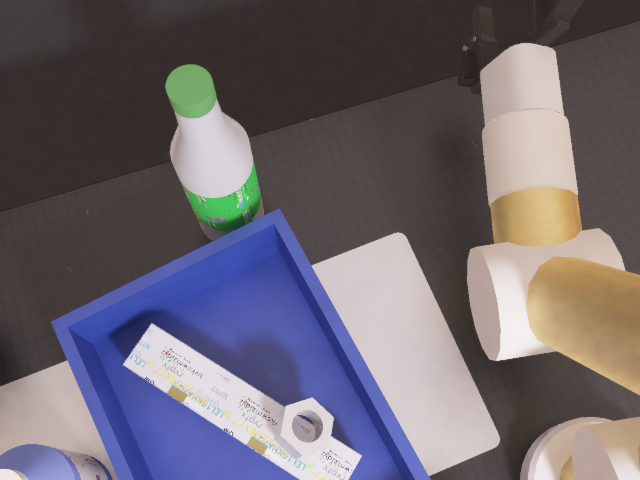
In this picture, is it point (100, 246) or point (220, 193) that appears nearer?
point (220, 193)

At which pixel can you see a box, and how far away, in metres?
(233,405), 0.610 metres

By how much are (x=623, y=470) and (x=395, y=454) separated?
0.20 m

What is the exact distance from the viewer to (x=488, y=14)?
2.167 feet

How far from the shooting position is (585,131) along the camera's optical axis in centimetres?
73.4

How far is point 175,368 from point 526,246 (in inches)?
11.41

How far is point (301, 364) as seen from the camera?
0.66 meters

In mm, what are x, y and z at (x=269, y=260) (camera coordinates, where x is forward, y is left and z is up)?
(691, 45, -18)

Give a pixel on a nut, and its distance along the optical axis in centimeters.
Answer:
(288, 435), 57.5 centimeters

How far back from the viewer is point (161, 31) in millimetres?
1055

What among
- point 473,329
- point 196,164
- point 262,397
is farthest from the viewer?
point 473,329

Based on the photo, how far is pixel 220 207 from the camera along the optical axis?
2.000ft

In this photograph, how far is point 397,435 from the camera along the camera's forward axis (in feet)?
1.87

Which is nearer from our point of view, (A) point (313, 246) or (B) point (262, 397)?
(B) point (262, 397)

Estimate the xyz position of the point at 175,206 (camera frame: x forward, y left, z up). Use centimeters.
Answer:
(71.2, 13.3, 3.1)

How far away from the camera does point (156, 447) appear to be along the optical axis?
63.9 centimetres

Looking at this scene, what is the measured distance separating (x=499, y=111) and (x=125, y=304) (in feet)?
1.08

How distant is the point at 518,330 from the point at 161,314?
314mm

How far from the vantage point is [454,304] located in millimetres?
680
